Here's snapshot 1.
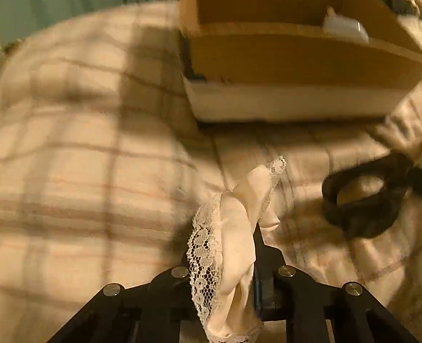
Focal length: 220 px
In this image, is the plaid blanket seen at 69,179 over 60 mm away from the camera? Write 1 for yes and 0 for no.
1
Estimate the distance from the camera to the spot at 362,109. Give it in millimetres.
~169 mm
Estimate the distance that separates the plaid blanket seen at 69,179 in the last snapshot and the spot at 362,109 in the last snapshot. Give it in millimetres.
~241 mm
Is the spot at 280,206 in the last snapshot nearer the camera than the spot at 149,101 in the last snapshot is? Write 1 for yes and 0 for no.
1
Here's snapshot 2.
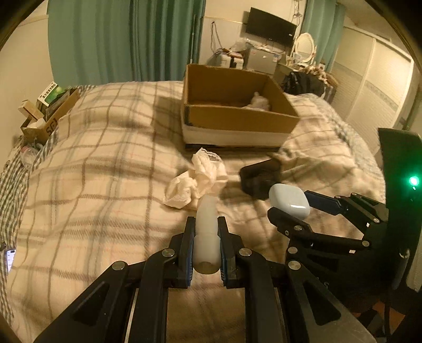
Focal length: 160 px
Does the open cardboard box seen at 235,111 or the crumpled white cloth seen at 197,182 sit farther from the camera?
the open cardboard box
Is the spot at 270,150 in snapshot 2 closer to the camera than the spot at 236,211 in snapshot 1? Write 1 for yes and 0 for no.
0
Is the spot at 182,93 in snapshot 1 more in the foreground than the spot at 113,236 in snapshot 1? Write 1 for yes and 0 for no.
0
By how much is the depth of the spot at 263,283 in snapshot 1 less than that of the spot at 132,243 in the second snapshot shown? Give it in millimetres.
48 mm
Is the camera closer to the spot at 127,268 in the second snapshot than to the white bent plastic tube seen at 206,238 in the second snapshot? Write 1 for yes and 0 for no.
1
